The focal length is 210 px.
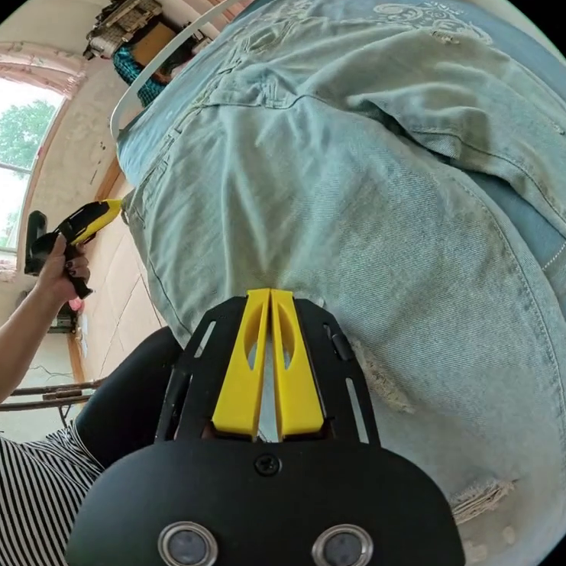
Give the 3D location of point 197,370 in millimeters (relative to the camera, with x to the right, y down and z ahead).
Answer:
(-31, 31, 70)

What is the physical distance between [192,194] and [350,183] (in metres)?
0.189

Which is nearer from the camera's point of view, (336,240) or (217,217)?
(336,240)

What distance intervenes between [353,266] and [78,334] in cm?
379.5

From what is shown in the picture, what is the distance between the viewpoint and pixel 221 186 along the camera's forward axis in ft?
0.727

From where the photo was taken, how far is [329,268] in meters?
0.158

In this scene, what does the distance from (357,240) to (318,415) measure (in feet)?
0.406

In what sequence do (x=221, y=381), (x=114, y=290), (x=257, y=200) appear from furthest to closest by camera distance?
(x=114, y=290) → (x=257, y=200) → (x=221, y=381)

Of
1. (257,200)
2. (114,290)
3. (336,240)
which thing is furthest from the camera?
(114,290)

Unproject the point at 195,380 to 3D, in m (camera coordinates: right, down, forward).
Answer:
(-0.031, 0.034, 0.066)

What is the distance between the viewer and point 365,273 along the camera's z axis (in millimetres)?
145

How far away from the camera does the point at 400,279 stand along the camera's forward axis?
0.135 meters

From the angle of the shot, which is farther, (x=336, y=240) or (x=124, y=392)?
(x=124, y=392)

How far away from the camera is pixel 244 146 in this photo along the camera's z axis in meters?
0.203

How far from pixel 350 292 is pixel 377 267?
26 millimetres

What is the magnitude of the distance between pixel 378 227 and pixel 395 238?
0.048 feet

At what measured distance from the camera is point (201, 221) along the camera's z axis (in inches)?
8.94

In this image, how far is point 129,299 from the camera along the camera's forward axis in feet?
4.575

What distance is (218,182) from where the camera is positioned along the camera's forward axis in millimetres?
225

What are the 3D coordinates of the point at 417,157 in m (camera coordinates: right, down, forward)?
(0.100, -0.094, 0.127)

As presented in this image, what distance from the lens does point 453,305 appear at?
0.117 m

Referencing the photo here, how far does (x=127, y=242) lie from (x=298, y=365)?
201.0 centimetres

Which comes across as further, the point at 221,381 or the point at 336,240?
the point at 336,240
